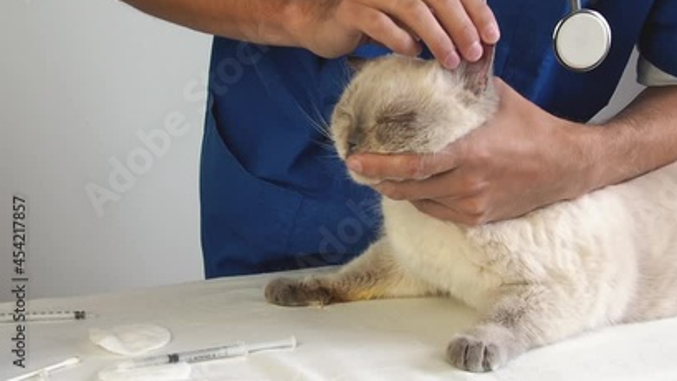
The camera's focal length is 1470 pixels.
[request] Any idea how wide the stethoscope chest piece near (581, 40) is?
[reply] Best guess: 0.043 m.
[request] Tell me the distance from the viewpoint to the syringe near (207, 353).
[reply] 1.000 m.
[request] Along its longest axis, how long is the syringe near (207, 353)?
[reply] It comes to about 0.122 m.
